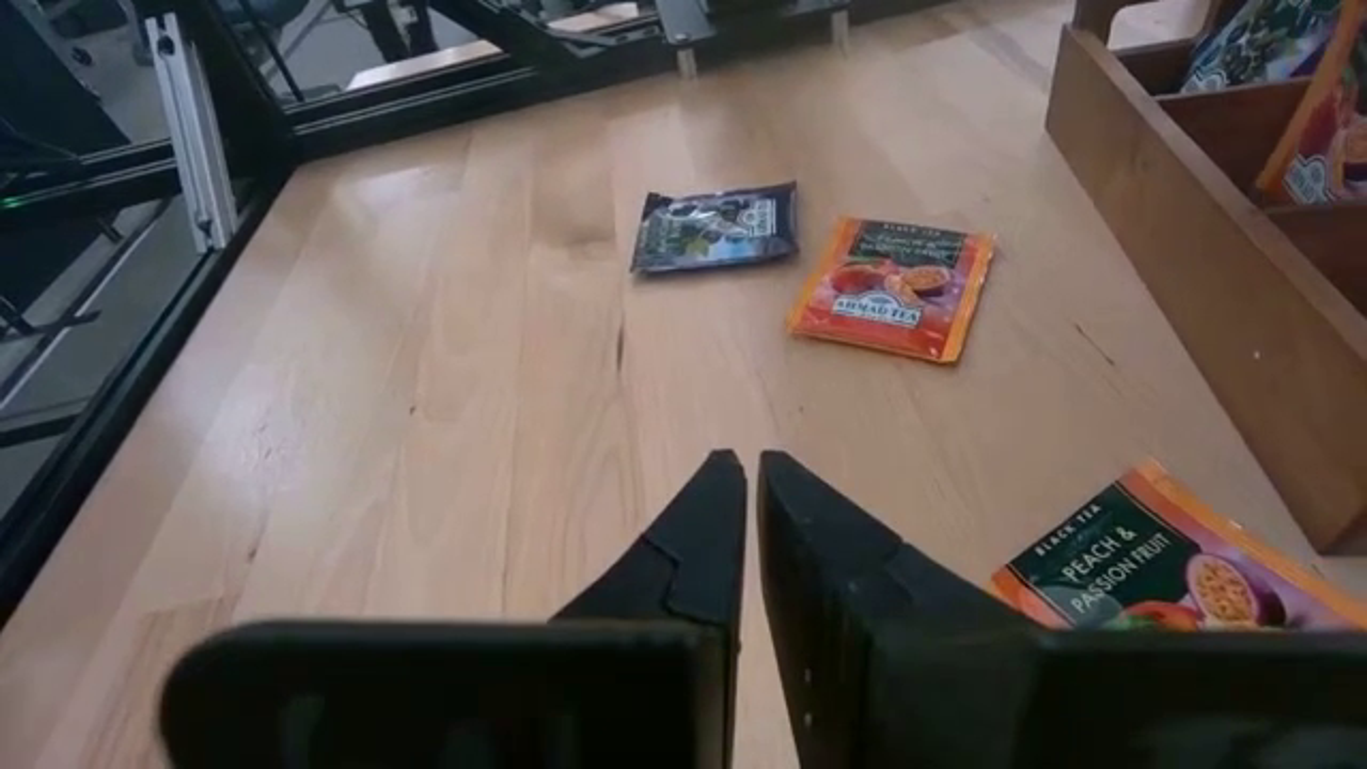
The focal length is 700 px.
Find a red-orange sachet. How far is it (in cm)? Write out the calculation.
Position in the image: (893, 285)
Opposite edges: (815, 269), (977, 301)
Span in the image = sqrt((977 - 815)^2 + (301 - 269)^2) = 165 px
Real span: about 6.3 cm
Distance from the camera = focal length * real span / span in the image = 700 * 6.3 / 165 = 26.7 cm
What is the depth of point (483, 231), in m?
0.376
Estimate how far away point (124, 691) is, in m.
0.211
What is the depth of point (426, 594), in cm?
21.5
